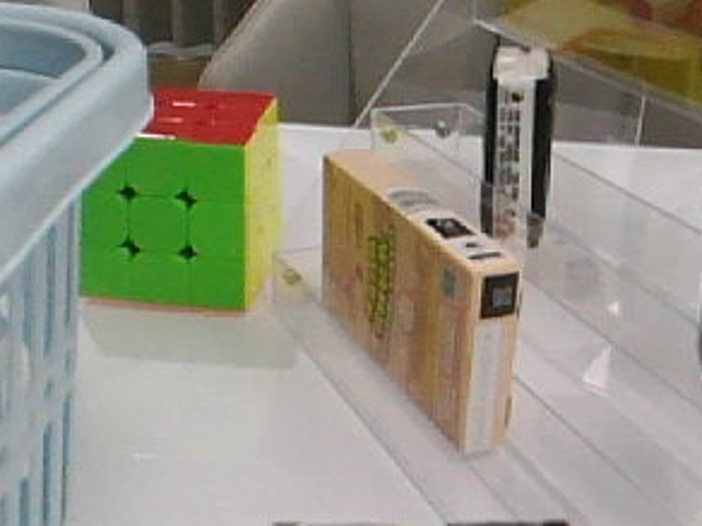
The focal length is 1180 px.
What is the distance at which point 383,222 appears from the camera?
1.717ft

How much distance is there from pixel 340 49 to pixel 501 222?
606 mm

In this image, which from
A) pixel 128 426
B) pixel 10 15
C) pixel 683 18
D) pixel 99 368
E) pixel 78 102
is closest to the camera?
pixel 78 102

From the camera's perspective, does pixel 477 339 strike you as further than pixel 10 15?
Yes

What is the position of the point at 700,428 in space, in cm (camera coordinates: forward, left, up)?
(51.8, -15.5, -7.4)

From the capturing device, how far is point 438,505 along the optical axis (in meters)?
0.46

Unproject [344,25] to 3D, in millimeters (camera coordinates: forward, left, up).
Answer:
(1077, 5, 215)

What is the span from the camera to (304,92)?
1.05 metres

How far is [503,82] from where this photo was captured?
477mm

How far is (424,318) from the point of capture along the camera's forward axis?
19.50 inches

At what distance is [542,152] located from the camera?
49.0cm

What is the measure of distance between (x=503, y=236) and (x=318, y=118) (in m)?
0.59

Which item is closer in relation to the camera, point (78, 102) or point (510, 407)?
point (78, 102)

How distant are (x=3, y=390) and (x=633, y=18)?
302 millimetres

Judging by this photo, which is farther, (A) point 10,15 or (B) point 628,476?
(B) point 628,476

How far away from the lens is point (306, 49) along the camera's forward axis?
1054 mm

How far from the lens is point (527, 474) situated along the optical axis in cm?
48.2

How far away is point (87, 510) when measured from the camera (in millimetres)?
455

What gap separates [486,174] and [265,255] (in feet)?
0.57

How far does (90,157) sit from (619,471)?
0.28 meters

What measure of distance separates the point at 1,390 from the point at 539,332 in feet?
1.12

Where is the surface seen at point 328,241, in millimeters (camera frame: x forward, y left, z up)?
(588, 11, 11)

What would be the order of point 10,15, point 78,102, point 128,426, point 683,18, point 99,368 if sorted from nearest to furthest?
point 78,102
point 10,15
point 683,18
point 128,426
point 99,368
